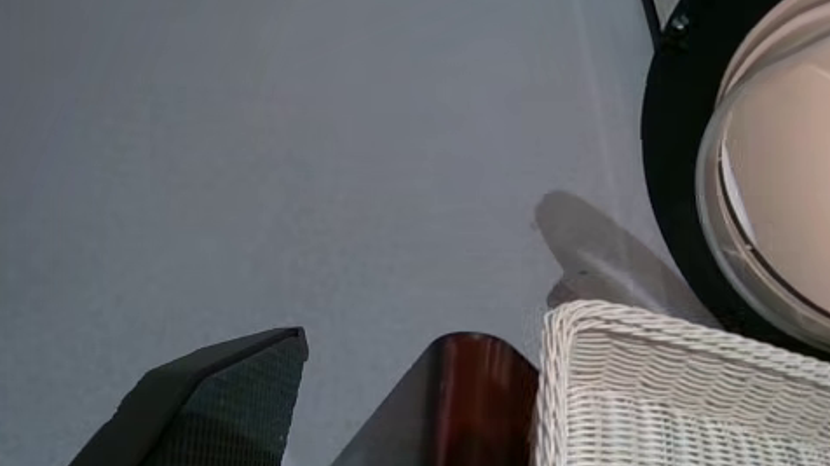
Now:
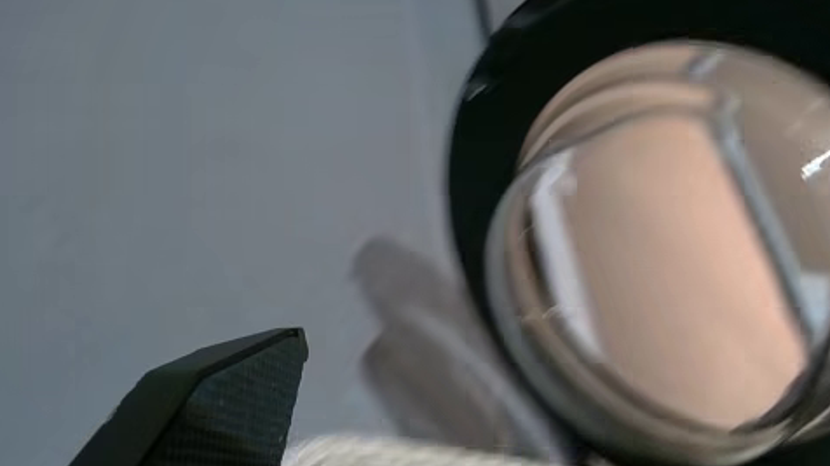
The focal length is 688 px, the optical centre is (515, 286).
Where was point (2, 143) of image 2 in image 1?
[245, 115]
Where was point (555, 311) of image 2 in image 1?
[759, 218]
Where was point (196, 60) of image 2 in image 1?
[389, 39]
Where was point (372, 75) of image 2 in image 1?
[541, 46]
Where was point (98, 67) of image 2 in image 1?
[312, 49]
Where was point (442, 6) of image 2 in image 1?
out of view
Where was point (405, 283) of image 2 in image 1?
[581, 233]
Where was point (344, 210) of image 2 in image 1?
[523, 167]
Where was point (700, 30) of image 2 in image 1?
out of view
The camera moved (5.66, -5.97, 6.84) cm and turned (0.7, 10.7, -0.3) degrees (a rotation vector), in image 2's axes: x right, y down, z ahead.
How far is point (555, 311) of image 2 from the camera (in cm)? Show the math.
In image 1: (759, 218)
Lens distortion: small
Corrected for the turn = (759, 218) rotated by (-0.7, -10.7, 0.3) degrees = (622, 230)
Disparity in y = 230 - 311 = -81 px
Pixels from centre = 230 - 286 = -56 px
Depth = (focal length * move down - pixels from centre * move ahead) / disparity = (688 * (-5.97) - (-56) * 6.84) / (-81) = (-4107.36 - (-383.04)) / (-81) = -3724.32 / (-81) = 46.0 cm
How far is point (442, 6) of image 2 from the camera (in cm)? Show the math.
In image 1: out of view, so can't triangulate
Estimated depth: about 125.3 cm
